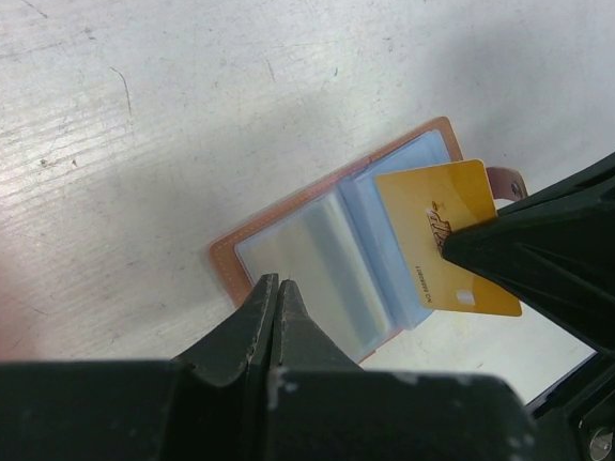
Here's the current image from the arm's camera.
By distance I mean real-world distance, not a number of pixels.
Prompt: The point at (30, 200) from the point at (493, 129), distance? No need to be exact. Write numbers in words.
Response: Two hundred fifty-seven millimetres

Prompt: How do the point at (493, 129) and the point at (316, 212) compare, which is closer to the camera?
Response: The point at (316, 212)

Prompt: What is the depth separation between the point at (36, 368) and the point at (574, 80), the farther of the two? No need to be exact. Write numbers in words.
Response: Two hundred sixty-two millimetres

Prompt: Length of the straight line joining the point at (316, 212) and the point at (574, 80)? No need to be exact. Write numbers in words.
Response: Two hundred fourteen millimetres

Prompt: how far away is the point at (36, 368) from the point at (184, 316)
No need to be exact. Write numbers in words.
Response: One hundred seventy-five millimetres

